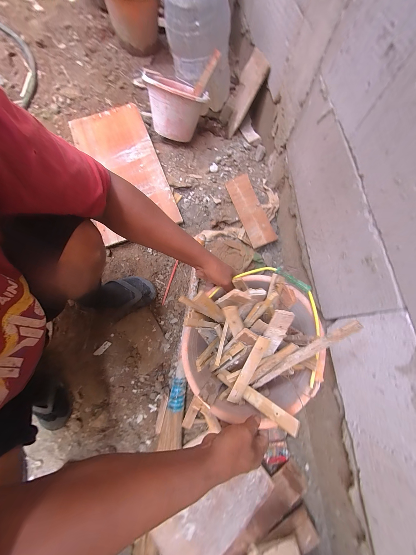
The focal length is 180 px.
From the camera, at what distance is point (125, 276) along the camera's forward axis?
0.689 m

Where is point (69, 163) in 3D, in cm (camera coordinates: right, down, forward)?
(-16.8, -13.8, 22.0)

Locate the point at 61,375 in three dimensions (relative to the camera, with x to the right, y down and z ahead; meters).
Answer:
(-0.485, 0.325, 0.599)

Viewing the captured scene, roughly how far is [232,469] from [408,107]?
58.7cm

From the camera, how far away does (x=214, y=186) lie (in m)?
0.805

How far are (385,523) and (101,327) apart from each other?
0.797 meters

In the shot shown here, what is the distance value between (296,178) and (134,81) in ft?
3.767

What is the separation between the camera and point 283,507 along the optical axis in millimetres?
516

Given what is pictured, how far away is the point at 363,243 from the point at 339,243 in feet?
0.200

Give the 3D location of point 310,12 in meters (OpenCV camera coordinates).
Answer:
(0.274, -0.705, 0.481)

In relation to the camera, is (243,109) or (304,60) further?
(243,109)

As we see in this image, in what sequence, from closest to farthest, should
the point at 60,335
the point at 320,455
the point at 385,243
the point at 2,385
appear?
the point at 2,385, the point at 385,243, the point at 320,455, the point at 60,335

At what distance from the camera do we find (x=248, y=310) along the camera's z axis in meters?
0.365

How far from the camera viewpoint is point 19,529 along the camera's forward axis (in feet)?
0.566

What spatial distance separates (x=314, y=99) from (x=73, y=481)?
87.2cm

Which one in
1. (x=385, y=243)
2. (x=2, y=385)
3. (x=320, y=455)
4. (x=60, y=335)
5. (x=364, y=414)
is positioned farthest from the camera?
(x=60, y=335)

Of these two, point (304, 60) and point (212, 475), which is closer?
point (212, 475)

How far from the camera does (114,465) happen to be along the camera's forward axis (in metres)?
0.242

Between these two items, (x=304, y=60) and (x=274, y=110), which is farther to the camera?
(x=274, y=110)

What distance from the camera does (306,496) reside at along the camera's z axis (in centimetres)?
52.4

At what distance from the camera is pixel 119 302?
62.1cm

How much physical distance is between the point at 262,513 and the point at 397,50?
41.61 inches

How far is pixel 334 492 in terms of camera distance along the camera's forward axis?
1.481ft
